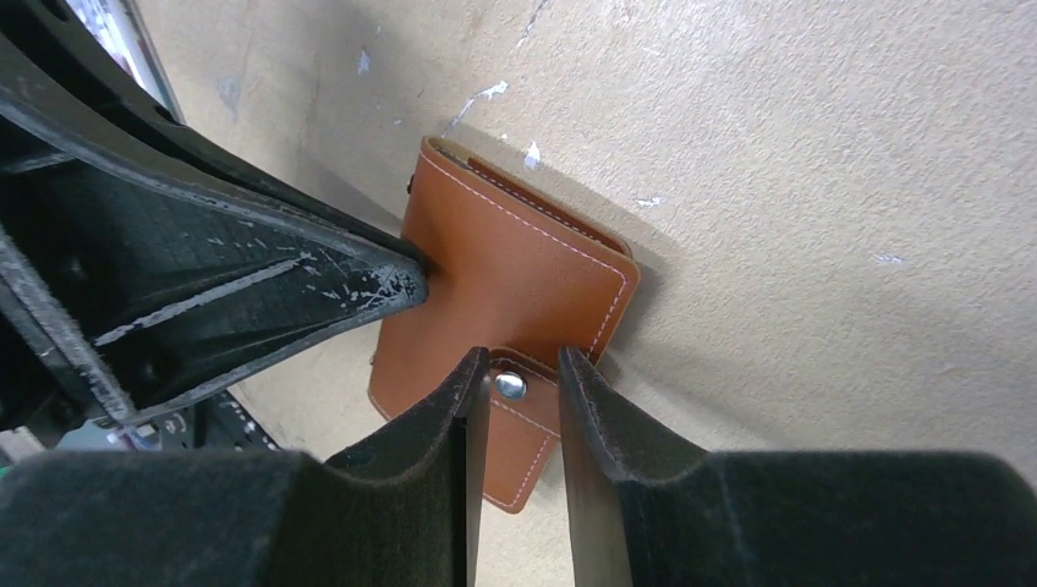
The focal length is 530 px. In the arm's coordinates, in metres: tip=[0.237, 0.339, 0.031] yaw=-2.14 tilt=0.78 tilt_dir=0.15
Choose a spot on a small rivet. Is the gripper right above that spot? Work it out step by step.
Small rivet: pixel (509, 382)
Where the gripper would land: (538, 346)
Gap right in the image ≈ -0.007 m
Gap up in the image ≈ -0.010 m
Image right, in the arm's axes = (cos(yaw), sin(yaw)) = (cos(-2.14), sin(-2.14)) = (-0.539, -0.842)
Image up, in the arm's axes = (-sin(yaw), cos(yaw)) = (0.842, -0.539)
Move = gap right * image right + gap up * image up = -0.007 * (-0.539, -0.842) + (-0.010) * (0.842, -0.539) = (-0.005, 0.011) m
Goal = tip + move = (0.237, 0.339) + (-0.005, 0.011) = (0.232, 0.350) m
Distance to move = sqrt((-0.005)^2 + 0.011^2) = 0.012 m
Lined up (within 0.02 m)? 0.012 < 0.02, so yes
